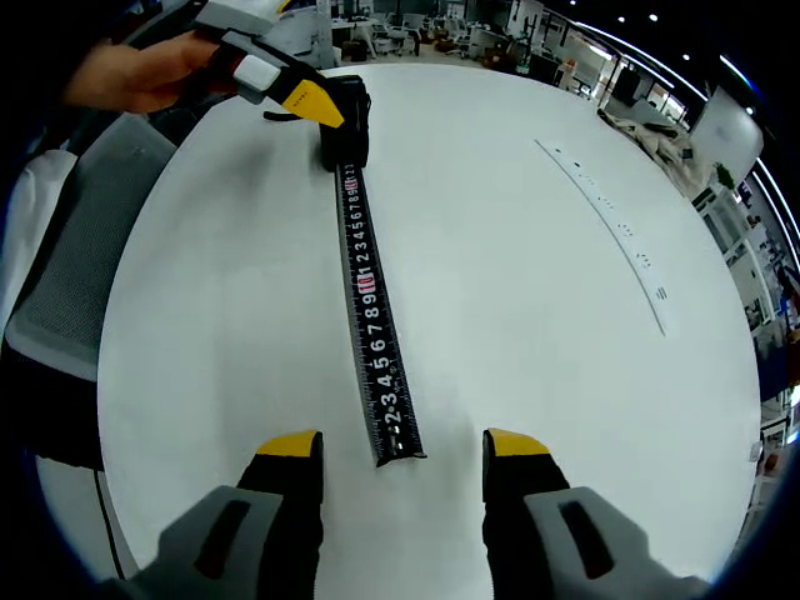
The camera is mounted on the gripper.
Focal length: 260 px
Estimate the distance from the camera to the tape measure located at 393,430. 0.122 metres
How wide is the tape measure located at 393,430 from the gripper's point of view? 0.026 metres
